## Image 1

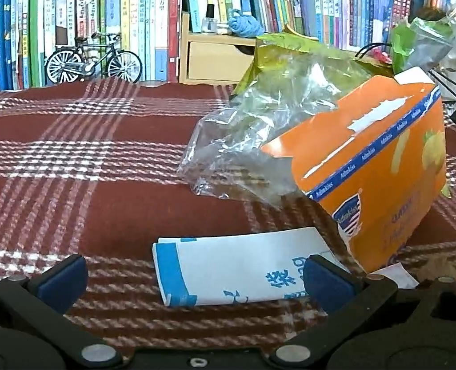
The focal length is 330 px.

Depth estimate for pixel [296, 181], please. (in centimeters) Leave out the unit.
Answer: 16.1
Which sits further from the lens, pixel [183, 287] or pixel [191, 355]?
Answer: pixel [183, 287]
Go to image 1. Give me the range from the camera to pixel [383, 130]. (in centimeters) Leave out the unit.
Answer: 17.3
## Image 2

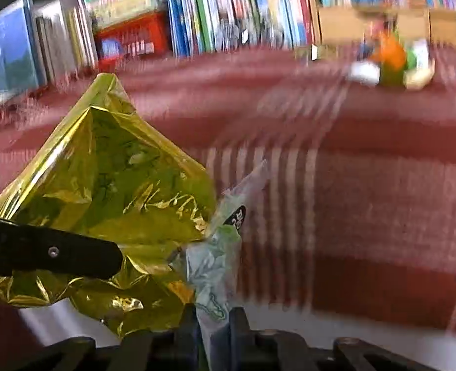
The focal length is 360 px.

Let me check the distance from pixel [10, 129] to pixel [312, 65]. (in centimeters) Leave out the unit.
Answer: 46.2
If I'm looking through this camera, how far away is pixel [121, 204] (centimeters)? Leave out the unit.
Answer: 16.4
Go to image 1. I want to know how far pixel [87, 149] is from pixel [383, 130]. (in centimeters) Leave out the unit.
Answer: 26.3
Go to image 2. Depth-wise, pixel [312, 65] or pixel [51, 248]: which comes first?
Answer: pixel [51, 248]
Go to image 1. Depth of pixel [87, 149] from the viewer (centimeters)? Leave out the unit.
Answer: 30.6
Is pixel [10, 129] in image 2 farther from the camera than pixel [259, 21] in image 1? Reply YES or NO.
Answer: NO.
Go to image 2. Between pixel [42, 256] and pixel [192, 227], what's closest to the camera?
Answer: pixel [42, 256]
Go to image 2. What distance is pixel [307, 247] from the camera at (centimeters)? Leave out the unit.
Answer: 26.6
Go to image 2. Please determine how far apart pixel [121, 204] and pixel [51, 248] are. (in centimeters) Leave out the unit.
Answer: 4.5
